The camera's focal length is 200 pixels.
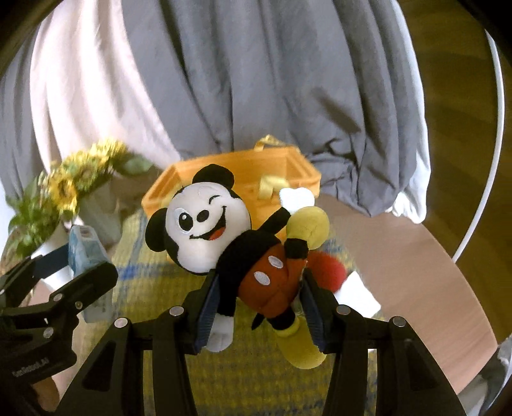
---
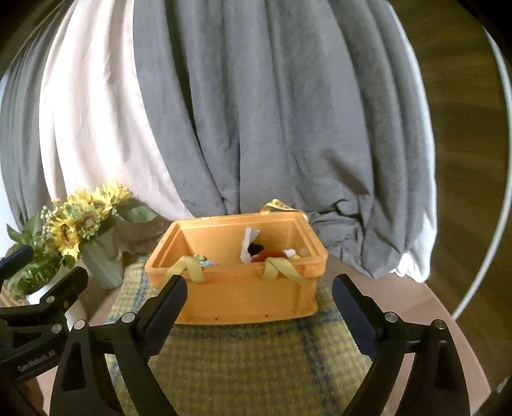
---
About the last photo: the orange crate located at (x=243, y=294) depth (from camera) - 30.8 cm.
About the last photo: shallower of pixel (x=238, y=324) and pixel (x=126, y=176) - Pixel (x=238, y=324).
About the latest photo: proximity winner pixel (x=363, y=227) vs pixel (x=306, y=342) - Pixel (x=306, y=342).
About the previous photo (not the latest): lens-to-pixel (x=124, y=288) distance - 30.4 cm.
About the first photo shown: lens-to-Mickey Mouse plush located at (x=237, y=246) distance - 10.9 cm.
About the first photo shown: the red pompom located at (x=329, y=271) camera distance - 24.5 cm.
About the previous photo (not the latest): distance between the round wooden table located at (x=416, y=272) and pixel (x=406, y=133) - 28.9 cm.
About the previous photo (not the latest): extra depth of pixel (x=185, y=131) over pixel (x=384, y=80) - 19.6 cm.
